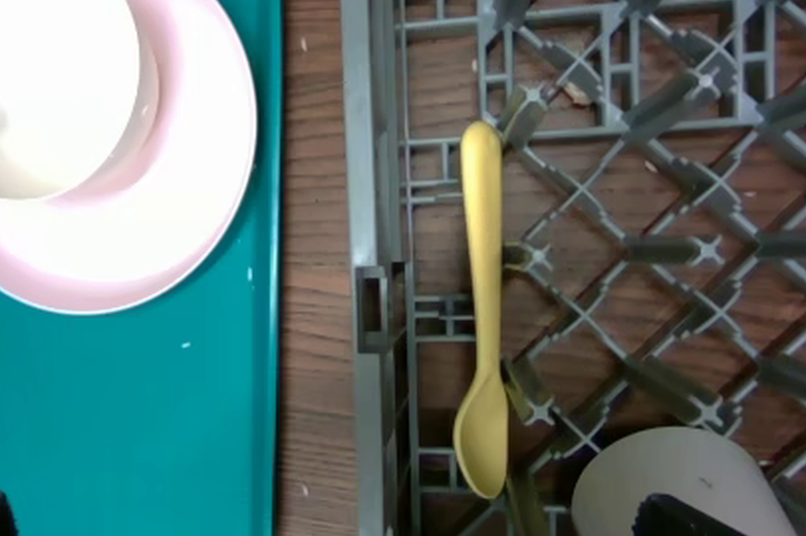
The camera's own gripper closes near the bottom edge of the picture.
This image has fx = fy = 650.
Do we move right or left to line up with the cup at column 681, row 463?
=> For the cup at column 681, row 463, it's right.
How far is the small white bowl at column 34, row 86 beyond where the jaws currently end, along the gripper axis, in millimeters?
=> Looks like 281 millimeters.
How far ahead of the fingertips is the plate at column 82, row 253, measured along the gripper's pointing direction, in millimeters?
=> That'd be 246 millimeters.
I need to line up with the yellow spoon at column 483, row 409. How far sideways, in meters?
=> Approximately 0.064 meters right.
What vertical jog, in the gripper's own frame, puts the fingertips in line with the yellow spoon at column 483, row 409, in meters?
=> The gripper should go 0.081 meters down.
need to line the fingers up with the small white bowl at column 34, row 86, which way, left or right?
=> Left, as far as I can tell.
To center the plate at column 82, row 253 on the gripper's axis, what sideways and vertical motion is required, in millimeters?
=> You'd move 129 millimeters left and 52 millimeters down.
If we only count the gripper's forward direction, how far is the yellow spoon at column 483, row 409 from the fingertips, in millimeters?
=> About 146 millimeters.
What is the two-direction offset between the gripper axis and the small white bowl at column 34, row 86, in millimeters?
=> You'd move 154 millimeters left and 29 millimeters up.
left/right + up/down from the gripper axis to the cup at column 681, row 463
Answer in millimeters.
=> It's 132 millimeters right and 84 millimeters down in the gripper's frame.
